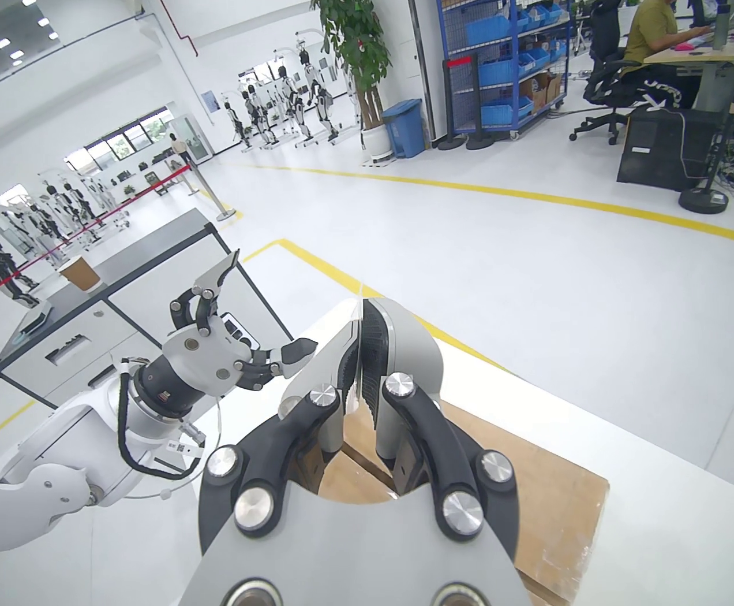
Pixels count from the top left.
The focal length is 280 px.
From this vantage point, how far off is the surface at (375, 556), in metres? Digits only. 0.06
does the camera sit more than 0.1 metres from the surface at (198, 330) Yes
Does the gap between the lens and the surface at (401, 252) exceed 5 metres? No
